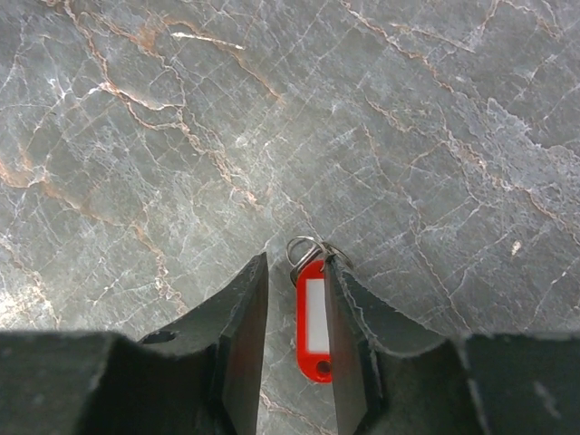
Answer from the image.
depth of point (249, 273): 0.120 metres
depth of point (400, 231): 0.158 metres
depth of point (496, 51): 0.156 metres
depth of point (53, 272): 0.177 metres
depth of point (383, 199): 0.159 metres
depth of point (192, 201): 0.170 metres
point (275, 363) camera range: 0.162 metres
